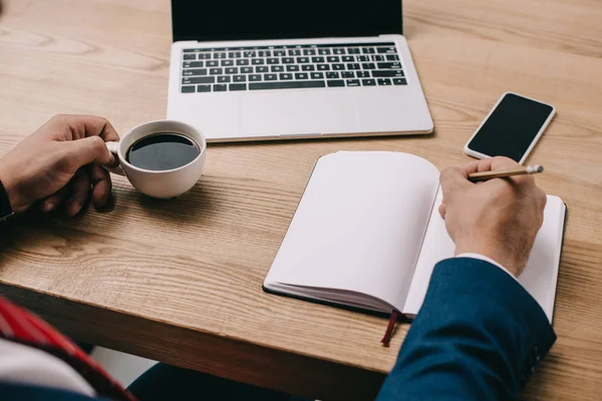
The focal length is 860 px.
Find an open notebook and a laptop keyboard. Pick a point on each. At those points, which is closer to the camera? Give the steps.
Open notebook: pixel (384, 236), depth ≈ 85.0 cm
Laptop keyboard: pixel (291, 66), depth ≈ 105.9 cm
Depths: 85.0 < 105.9
Closer: open notebook
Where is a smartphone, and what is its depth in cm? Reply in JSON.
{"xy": [511, 128], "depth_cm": 98.8}
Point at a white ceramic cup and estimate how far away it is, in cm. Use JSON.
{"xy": [166, 176], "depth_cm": 86.5}
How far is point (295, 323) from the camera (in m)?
0.814
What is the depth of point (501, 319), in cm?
76.8
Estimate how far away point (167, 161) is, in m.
0.887
